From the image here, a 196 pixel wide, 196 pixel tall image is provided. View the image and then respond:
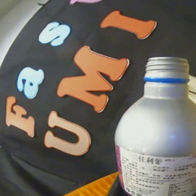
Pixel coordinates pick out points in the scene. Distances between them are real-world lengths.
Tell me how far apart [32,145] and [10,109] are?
1.134 ft

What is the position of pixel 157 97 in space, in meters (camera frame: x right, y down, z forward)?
(0.034, 0.000, 0.099)

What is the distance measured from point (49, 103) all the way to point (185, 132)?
104.9cm

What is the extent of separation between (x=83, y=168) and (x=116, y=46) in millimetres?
893

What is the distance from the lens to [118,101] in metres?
0.906

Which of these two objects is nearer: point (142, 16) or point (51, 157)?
point (142, 16)

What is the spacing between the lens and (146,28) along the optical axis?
769 mm

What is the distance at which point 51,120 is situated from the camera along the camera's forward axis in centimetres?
109.7

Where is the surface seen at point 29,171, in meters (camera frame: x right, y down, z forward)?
(-0.606, 0.636, 1.245)

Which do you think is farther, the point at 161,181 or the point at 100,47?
the point at 100,47

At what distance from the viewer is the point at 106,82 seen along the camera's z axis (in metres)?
0.906

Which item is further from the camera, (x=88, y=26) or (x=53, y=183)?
(x=53, y=183)

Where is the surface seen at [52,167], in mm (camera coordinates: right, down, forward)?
(-382, 568, 1211)

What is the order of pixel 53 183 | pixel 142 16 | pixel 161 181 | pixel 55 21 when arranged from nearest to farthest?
pixel 161 181
pixel 142 16
pixel 55 21
pixel 53 183

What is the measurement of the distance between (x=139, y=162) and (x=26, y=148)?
1.370 m

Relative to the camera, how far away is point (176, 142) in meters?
0.082

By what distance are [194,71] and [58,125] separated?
0.856m

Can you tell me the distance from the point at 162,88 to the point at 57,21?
1.050 m

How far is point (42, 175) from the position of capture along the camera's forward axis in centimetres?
123.3

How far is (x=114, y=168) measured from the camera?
1.030 metres

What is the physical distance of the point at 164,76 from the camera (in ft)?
0.309

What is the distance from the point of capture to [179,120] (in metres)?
0.087

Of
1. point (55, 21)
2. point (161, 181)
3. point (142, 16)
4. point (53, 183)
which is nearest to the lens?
point (161, 181)
